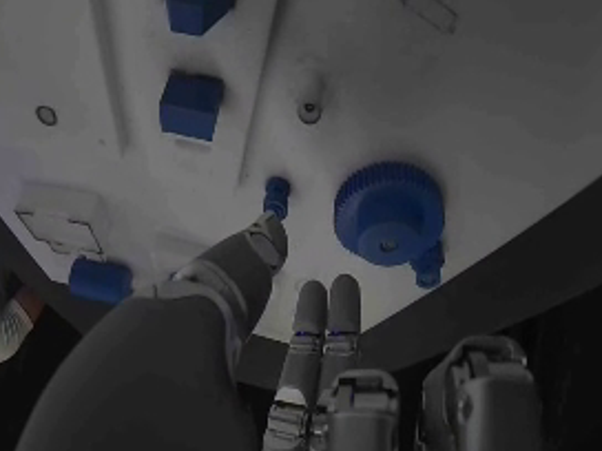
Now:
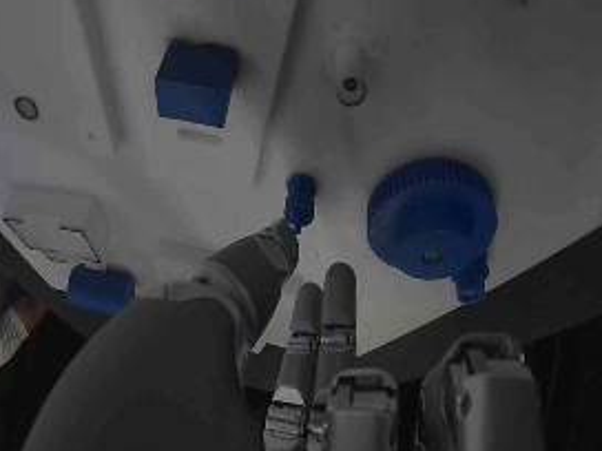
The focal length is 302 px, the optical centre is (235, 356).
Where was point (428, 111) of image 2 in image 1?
[378, 124]
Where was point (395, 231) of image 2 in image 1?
[356, 224]
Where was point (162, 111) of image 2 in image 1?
[164, 128]
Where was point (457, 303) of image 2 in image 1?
[419, 290]
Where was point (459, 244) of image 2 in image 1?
[411, 234]
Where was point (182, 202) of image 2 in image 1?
[177, 200]
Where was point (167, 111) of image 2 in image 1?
[168, 128]
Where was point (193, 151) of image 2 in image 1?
[187, 158]
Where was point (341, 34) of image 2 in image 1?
[304, 66]
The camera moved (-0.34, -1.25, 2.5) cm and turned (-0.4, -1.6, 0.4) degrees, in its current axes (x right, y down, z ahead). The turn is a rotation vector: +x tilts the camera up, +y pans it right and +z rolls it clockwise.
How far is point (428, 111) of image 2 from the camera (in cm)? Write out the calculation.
In image 1: (378, 124)
Lens distortion: too large to triangulate
Depth by eye ≈ 7.8 cm
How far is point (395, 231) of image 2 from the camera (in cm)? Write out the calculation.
In image 1: (356, 224)
Lens distortion: too large to triangulate
Depth by eye ≈ 11.9 cm
